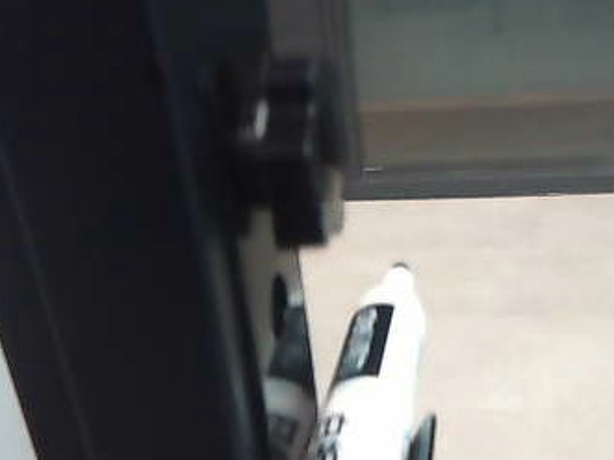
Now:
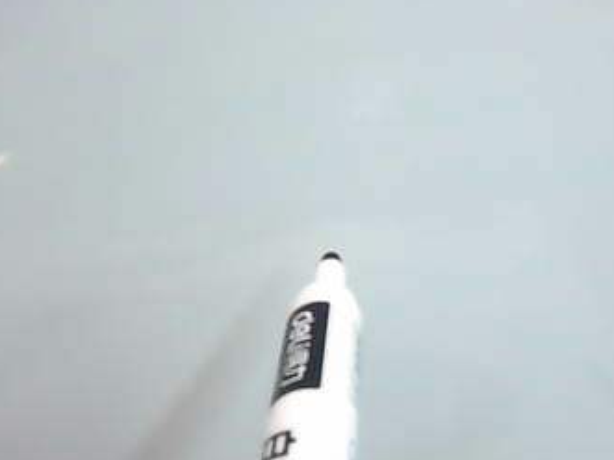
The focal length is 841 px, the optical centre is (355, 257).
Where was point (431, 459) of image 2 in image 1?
out of view
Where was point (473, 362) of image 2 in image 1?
out of view
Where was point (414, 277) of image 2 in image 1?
out of view
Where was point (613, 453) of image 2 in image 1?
out of view
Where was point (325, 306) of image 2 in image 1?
moved
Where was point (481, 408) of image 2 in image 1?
out of view
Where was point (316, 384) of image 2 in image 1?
moved
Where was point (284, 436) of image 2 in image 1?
moved
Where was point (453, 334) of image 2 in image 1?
out of view
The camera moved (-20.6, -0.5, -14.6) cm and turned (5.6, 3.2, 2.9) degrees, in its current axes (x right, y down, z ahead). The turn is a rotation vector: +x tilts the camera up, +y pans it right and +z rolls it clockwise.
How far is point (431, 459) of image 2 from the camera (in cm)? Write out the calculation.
Match in image 1: out of view, so can't triangulate
Depth by eye: about 28.4 cm
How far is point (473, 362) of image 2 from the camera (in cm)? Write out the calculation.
Match in image 1: out of view, so can't triangulate
Depth by eye: about 27.9 cm
